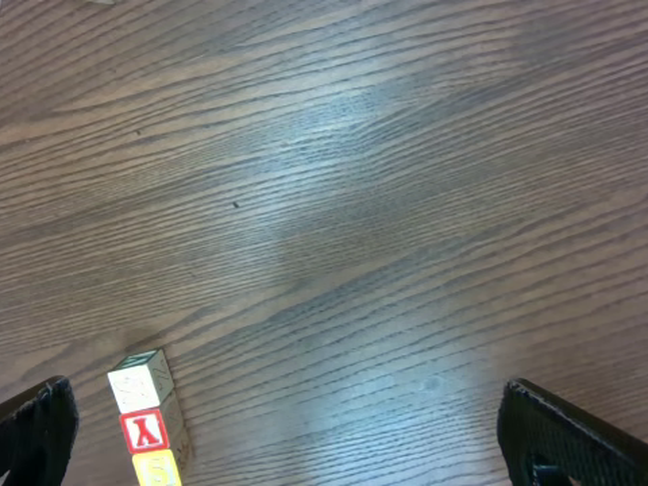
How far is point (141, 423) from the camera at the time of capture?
0.286 m

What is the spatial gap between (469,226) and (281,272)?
5.04 inches

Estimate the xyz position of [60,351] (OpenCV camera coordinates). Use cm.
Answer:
(-19.9, 8.2, 31.2)

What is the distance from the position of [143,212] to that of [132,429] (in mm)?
149

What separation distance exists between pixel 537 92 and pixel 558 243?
9.7 centimetres

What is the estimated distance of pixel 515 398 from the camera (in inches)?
3.67

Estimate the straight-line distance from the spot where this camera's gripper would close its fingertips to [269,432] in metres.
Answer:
0.248

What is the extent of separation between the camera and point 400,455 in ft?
1.044

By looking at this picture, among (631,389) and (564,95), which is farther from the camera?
(631,389)

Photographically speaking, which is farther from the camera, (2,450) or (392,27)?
(392,27)

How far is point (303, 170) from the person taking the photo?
0.962ft

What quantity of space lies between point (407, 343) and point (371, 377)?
3.4 centimetres

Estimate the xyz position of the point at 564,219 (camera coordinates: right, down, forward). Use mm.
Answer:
(154, -15, 294)

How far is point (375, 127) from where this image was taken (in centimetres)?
28.9

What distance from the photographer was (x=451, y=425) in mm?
314

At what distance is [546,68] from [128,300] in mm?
317

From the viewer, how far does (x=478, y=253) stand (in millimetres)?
298

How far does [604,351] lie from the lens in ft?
1.001

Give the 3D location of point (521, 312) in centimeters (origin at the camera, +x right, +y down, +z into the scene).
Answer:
(13.0, 4.6, 30.3)

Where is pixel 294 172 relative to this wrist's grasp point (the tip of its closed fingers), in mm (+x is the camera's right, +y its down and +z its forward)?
(-11, -82, 199)

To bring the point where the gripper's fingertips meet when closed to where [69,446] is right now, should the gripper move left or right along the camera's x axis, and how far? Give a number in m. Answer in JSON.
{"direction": "left", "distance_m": 0.046}

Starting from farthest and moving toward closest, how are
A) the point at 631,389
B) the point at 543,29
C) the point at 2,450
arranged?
the point at 631,389
the point at 543,29
the point at 2,450

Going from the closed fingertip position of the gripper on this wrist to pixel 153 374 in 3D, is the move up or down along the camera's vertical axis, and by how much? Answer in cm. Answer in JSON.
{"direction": "down", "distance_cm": 5.4}

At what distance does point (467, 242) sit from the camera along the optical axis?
297 millimetres

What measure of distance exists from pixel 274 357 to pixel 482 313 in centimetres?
14.5

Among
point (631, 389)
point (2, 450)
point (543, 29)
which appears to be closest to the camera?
point (2, 450)

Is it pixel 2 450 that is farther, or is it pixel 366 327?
pixel 366 327
